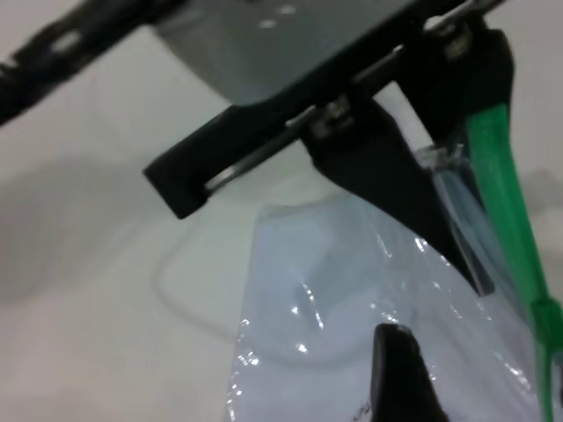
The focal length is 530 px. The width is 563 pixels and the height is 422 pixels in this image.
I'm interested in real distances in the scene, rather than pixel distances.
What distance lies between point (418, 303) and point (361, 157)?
0.142 m

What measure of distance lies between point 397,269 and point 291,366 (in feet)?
0.249

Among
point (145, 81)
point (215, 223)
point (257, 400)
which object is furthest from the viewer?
point (145, 81)

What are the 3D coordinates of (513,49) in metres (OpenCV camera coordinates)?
(0.145, -0.102, 0.331)

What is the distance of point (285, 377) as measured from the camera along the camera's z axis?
0.279 metres

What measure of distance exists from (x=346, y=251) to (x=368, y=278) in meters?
0.021

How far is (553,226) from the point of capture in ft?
0.893

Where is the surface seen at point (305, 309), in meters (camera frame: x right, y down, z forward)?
(0.016, 0.052, 0.293)

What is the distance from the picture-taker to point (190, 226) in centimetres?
34.8

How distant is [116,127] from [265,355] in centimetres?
22.6

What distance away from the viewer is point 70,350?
333mm

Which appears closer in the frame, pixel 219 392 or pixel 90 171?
pixel 219 392

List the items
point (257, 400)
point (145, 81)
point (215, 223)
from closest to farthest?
point (257, 400), point (215, 223), point (145, 81)

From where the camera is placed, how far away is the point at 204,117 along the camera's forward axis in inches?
15.41

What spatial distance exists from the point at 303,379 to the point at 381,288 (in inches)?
2.46

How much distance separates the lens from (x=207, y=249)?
1.098 feet

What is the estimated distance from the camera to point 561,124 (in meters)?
0.297

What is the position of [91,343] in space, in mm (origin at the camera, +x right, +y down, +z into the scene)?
(-114, 78, 330)

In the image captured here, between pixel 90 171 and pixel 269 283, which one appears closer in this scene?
pixel 269 283

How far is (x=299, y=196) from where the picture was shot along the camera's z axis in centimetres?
33.0

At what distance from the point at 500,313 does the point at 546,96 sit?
0.440 feet

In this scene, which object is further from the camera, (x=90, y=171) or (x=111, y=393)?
(x=90, y=171)

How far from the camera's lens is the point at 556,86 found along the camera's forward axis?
30.9cm
